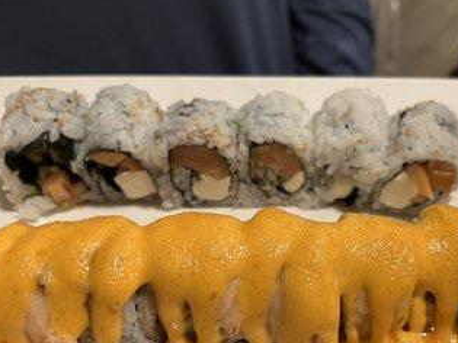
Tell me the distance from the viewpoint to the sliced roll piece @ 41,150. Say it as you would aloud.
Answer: Thirty-five centimetres.
